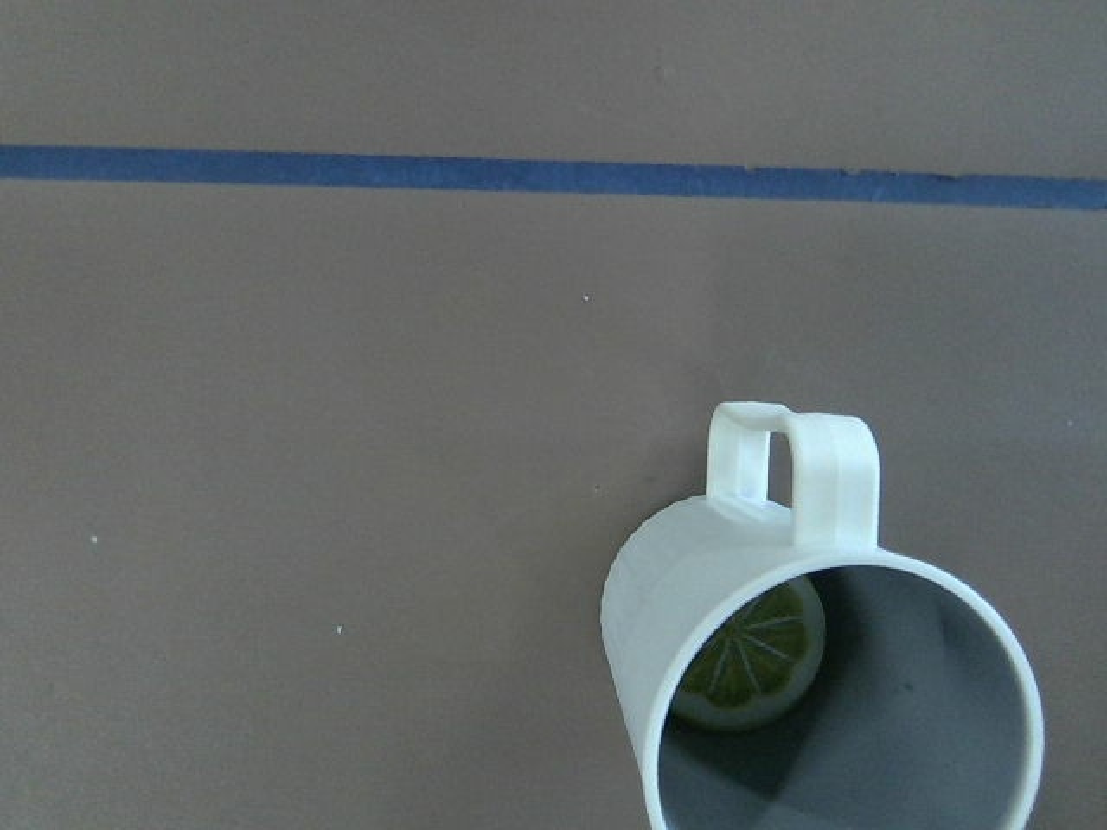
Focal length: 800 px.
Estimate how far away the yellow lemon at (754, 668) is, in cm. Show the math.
Physical size ≈ 5.2 cm
Edge pixels: (694, 725), (822, 606)
Size in pixels = √((822 - 694)² + (725 - 606)²) = 175 px
Distance from the camera = focal length × physical size / size in pixels = 800 × 5.2 / 175 = 23.8 cm
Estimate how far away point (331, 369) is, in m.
0.24
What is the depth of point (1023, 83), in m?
0.25
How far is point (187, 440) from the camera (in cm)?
24.4
